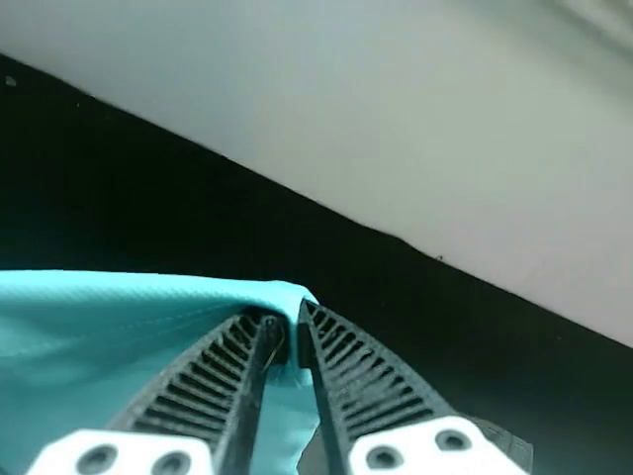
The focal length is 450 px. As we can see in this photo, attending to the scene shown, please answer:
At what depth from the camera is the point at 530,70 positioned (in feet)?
1.211

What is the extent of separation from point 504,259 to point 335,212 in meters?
0.183

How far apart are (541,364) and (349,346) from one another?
1.292 ft

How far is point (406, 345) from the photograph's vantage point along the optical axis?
389 millimetres

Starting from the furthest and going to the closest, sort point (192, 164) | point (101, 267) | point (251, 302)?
point (192, 164) > point (101, 267) > point (251, 302)

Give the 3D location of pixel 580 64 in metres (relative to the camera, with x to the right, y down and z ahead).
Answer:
(0.216, -0.133, 0.362)

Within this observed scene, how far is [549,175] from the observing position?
16.22 inches

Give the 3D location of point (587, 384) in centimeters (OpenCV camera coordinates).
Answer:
(26.4, 14.7, 43.0)

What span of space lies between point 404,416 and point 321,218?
344mm

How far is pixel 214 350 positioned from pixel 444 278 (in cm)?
36.6

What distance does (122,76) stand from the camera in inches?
16.54

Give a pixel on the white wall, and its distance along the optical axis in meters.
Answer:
(395, 119), 0.406 meters

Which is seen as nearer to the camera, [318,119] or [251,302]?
[251,302]

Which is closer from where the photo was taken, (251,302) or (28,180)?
(251,302)

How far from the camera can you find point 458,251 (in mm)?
466

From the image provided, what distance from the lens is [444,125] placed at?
402 millimetres

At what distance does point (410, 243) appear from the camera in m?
0.469

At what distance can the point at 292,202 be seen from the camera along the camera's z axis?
42.6cm
